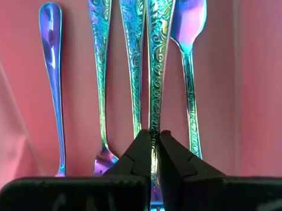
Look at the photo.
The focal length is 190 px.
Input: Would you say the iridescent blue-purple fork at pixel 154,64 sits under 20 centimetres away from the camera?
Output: yes
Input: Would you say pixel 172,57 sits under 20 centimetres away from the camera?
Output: yes
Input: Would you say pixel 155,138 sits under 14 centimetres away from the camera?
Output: yes
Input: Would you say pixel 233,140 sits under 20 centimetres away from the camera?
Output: yes
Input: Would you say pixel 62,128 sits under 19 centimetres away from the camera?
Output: yes
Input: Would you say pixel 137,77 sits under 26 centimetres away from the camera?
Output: yes
